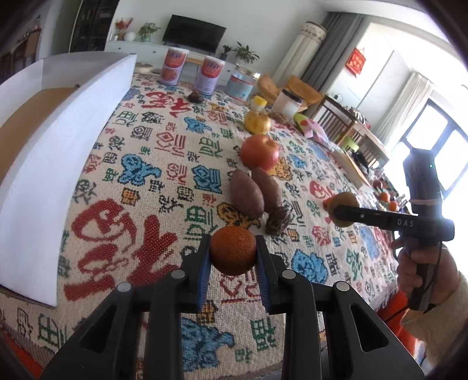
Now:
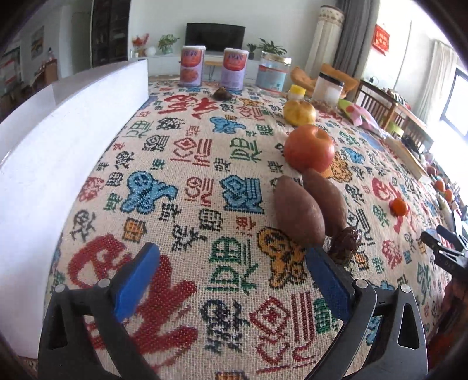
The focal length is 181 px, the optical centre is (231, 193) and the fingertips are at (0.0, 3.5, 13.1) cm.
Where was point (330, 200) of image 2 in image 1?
[269, 188]
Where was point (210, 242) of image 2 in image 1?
[185, 208]
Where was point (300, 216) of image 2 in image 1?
[247, 196]
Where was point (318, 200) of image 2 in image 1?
[260, 187]
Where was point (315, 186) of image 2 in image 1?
[259, 178]
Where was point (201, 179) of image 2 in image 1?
[178, 165]
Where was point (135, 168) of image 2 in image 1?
[127, 151]
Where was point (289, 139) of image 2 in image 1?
[245, 143]
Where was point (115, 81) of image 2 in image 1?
[112, 75]
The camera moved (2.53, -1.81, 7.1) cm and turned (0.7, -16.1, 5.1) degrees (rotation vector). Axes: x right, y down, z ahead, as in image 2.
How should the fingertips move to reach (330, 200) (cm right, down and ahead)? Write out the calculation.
Same point in image 1: (269, 188)
Lens distortion: too large to triangulate
Estimated depth ≈ 15.1 cm
Right of the camera ≈ 9.2 cm
Down from the camera ≈ 0.7 cm
Offset = (right, down, depth) - fingertips = (9.2, 0.7, 15.1) - (0.0, 3.5, 13.1) = (9.2, -2.8, 2.0) cm
Is that point where the fingertips would close? no
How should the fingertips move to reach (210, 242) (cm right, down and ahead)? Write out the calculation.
Same point in image 1: (185, 208)
Lens distortion: small
With the camera's turn undone = (185, 208) rotated by (-0.7, 16.1, -5.1) degrees = (238, 211)
Parallax in y = 211 - 242 = -31 px
Pixels from centre = 211 - 193 = 18 px
Depth = (focal length × move down - pixels from centre × move ahead) / parallax = (181 × (-1.81) - 18 × 7.1) / (-31) = (-327.61 - 127.8) / (-31) = -455.41 / (-31) = 14.7 cm
Right of the camera ≈ -1.8 cm
Down from the camera ≈ 4.1 cm
Offset = (right, down, depth) - fingertips = (-1.8, 4.1, 14.7) - (0.0, 3.5, 13.1) = (-1.8, 0.6, 1.6) cm
Is that point where the fingertips would close? maybe
